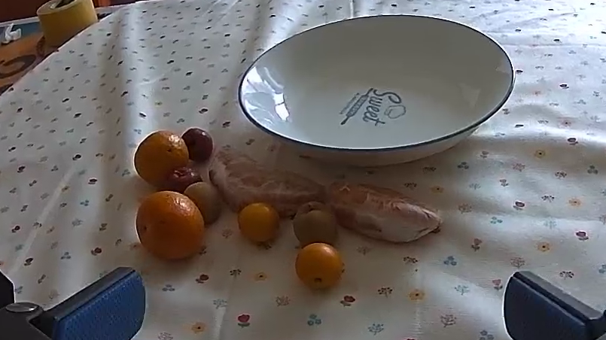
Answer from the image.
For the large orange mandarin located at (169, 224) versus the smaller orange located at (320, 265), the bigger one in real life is the large orange mandarin.
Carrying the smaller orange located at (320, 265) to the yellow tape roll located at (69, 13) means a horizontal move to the left in the frame.
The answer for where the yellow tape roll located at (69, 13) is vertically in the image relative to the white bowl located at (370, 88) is up.
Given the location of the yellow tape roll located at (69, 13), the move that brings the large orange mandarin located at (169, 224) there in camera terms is 24.6 cm to the left, 21.6 cm up and 36.2 cm forward.
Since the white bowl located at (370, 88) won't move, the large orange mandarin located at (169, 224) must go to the right in the image to meet it.
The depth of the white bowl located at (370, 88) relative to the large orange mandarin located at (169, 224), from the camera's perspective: farther.
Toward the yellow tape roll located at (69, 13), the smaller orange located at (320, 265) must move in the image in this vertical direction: up.
